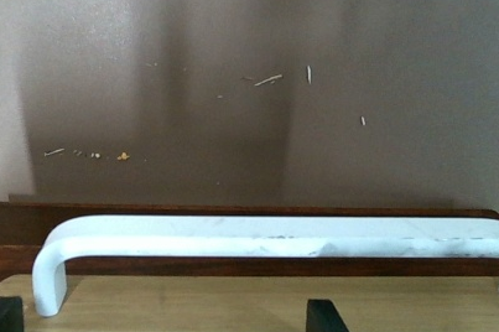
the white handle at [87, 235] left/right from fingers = left: 2.4 centimeters
